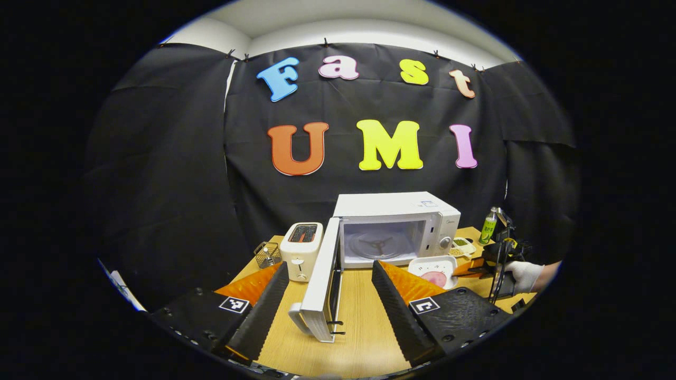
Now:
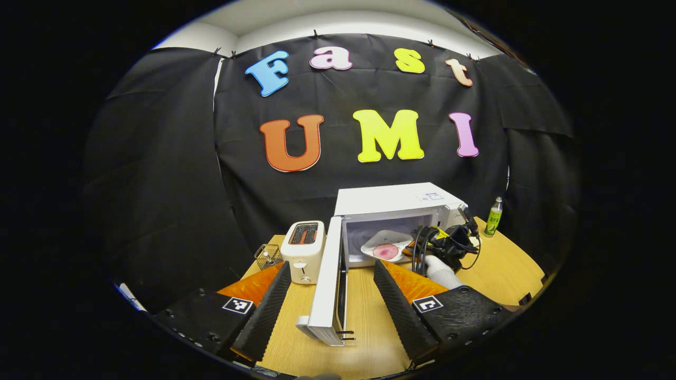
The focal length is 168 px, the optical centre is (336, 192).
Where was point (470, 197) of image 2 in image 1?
[467, 207]
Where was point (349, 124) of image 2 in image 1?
[352, 133]
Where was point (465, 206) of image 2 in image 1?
[457, 213]
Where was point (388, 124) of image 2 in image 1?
[390, 135]
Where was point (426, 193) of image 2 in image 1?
[422, 201]
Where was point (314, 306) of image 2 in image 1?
[306, 293]
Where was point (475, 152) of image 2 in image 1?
[474, 163]
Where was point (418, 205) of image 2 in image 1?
[413, 211]
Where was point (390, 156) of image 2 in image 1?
[389, 165]
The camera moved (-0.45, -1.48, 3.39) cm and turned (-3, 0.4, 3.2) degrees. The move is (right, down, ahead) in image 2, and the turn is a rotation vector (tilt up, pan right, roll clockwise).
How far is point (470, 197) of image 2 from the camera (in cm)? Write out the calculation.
In image 1: (467, 207)
Lens distortion: too large to triangulate
Estimated depth: about 76.0 cm
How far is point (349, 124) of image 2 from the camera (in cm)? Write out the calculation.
In image 1: (352, 133)
Lens distortion: too large to triangulate
Estimated depth: about 72.0 cm
